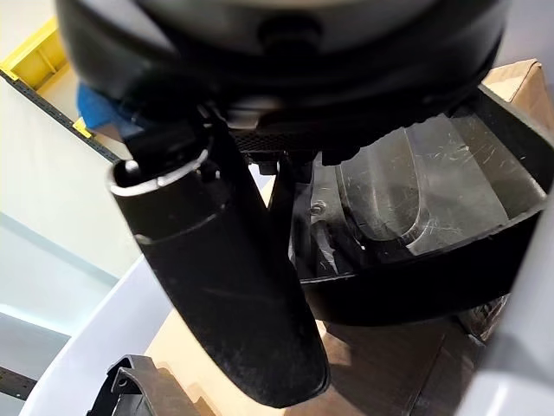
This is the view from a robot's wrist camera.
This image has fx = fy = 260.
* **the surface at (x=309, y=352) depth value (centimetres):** 7.6
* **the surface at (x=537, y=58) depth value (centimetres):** 18.3
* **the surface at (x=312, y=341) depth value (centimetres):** 7.7
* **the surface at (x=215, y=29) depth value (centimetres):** 4.8
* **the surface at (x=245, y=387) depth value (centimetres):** 7.4
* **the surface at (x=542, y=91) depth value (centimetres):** 18.6
